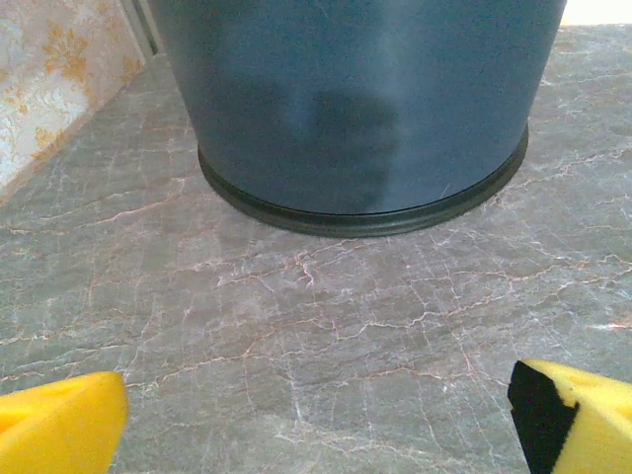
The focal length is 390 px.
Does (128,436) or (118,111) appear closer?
(128,436)

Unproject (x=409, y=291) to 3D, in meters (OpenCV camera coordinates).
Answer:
(0.048, 0.026, 0.188)

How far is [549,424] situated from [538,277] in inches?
4.95

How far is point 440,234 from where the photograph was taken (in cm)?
21.0

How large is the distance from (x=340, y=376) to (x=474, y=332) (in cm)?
6.3

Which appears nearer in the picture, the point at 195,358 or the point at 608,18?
the point at 195,358

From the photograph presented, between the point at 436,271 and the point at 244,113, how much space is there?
0.399 ft

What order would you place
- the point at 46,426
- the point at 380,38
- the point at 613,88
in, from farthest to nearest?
the point at 613,88 > the point at 380,38 > the point at 46,426

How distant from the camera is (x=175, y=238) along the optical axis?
23.0 cm

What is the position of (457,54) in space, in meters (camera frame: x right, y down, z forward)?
(0.058, -0.072, 0.152)

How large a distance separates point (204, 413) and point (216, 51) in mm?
153

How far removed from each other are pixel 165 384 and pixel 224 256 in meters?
0.073

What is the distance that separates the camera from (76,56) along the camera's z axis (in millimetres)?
368

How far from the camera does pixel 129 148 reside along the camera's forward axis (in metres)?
0.301

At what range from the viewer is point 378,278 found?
195mm

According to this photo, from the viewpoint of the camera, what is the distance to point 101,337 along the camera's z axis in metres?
0.191

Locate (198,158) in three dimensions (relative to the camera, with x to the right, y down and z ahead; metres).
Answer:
(-0.079, -0.056, 0.273)

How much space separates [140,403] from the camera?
16.7 cm

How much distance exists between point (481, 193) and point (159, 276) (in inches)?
7.25

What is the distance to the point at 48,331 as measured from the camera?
197mm

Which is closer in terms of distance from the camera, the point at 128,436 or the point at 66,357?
the point at 128,436

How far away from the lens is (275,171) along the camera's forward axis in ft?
0.660

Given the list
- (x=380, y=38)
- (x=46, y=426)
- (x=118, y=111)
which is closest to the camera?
(x=46, y=426)
